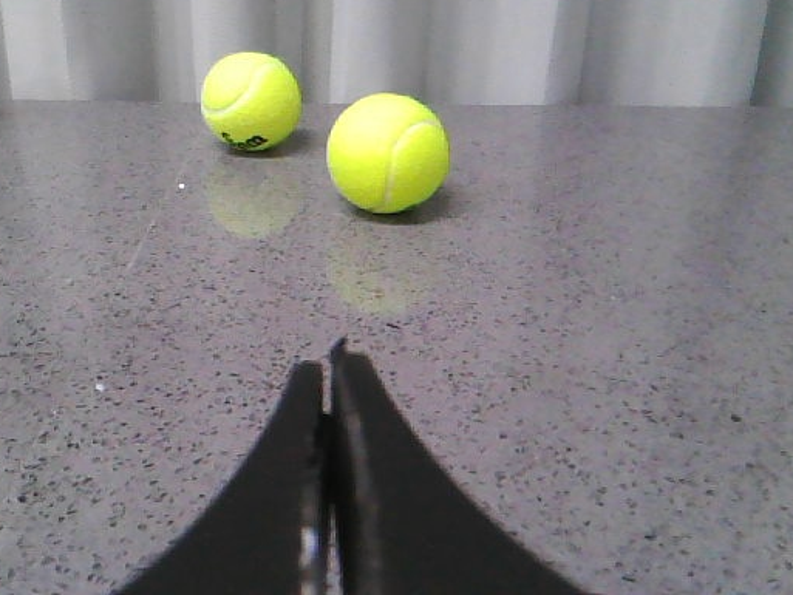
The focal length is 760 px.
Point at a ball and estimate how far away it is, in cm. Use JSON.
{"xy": [388, 152], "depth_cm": 39.5}
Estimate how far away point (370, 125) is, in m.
0.401
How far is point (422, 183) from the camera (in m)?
0.407
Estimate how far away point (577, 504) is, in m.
0.227
